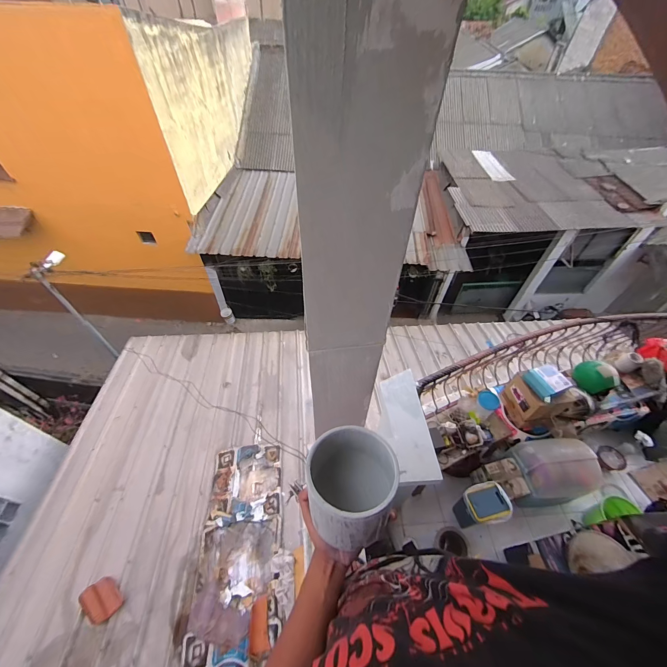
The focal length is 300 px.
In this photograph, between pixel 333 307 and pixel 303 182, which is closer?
pixel 303 182

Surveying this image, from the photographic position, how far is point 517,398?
2.341 m

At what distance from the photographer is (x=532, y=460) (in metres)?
2.300

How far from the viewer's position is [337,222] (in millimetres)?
365

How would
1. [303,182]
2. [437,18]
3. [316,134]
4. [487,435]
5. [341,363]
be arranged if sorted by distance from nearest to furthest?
1. [437,18]
2. [316,134]
3. [303,182]
4. [341,363]
5. [487,435]

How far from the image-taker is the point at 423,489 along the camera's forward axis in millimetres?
2380

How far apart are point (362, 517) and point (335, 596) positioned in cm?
16.4

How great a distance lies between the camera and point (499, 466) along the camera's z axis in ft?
7.485

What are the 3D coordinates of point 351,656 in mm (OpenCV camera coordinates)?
(16, 278, 261)

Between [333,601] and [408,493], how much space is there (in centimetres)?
224.2

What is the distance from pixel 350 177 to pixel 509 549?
2.659 metres

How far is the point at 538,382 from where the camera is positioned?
7.164 ft

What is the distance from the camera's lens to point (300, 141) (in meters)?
0.289

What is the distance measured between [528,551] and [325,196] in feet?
8.348

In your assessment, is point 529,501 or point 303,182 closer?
point 303,182

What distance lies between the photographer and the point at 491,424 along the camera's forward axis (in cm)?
229.7

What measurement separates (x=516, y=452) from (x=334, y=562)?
2.476 metres

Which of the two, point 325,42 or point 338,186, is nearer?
point 325,42

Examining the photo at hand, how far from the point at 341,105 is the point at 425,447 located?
1.639 m

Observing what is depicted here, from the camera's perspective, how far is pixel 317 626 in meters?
0.405

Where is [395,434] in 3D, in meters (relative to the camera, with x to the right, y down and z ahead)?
(0.342, 0.560, 1.685)

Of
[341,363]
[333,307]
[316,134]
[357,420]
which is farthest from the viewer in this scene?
[357,420]

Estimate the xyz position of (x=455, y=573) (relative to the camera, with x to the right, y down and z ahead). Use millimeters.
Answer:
(144, 282, 356)
